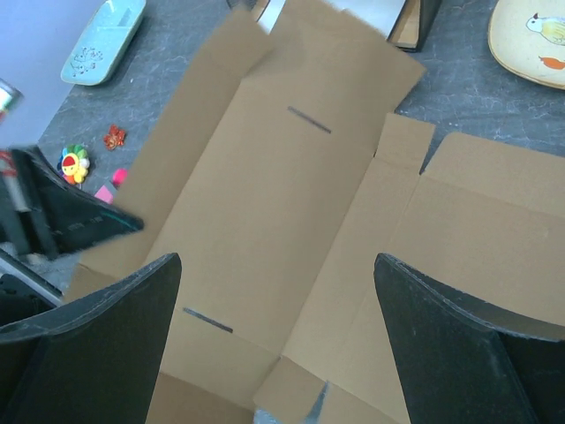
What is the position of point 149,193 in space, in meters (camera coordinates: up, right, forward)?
(0.020, -0.136, 0.358)

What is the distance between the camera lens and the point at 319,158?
0.418m

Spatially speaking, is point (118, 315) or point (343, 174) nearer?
point (118, 315)

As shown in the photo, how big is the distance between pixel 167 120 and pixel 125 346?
0.306 m

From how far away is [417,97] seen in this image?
442 mm

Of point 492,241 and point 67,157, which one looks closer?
point 492,241

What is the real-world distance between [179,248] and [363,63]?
0.312 meters

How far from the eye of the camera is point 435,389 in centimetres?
9.2

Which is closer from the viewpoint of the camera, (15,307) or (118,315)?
(118,315)

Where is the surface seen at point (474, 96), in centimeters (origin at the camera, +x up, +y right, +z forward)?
(14.2, 23.6, 41.7)

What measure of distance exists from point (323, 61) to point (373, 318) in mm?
305

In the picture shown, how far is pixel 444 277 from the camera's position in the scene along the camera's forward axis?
1.180ft

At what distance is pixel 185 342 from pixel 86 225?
7.05 inches

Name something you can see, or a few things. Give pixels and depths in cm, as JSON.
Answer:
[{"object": "cardboard", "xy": [265, 194], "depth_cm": 40.1}]

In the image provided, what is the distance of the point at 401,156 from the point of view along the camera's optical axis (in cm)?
41.9

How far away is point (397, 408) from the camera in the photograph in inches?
13.09

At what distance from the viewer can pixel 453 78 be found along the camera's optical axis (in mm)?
434

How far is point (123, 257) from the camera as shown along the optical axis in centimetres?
34.8
